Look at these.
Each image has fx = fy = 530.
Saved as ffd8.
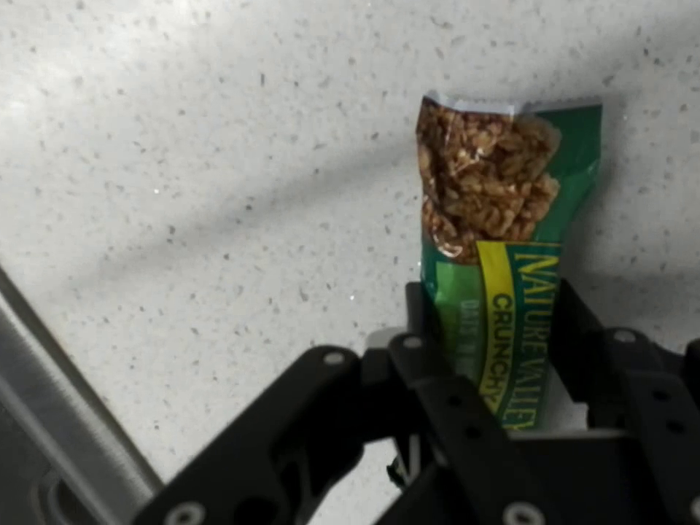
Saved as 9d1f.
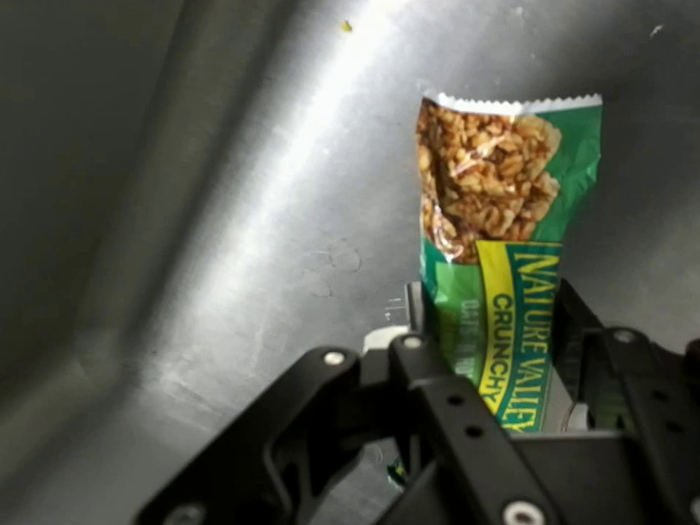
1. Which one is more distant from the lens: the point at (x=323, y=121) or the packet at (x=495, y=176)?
point at (x=323, y=121)
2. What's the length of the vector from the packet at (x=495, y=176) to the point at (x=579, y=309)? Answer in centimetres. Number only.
4.3
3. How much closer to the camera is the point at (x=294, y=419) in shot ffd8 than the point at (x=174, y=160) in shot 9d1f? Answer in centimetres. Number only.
12.9
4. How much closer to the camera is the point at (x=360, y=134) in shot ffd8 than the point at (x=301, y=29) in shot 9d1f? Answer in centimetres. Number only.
2.7
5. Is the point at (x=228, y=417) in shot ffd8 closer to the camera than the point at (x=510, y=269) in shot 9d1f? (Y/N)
N
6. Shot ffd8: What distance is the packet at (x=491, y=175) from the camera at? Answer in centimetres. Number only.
13.4
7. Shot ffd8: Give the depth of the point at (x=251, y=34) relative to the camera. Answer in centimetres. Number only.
16.5
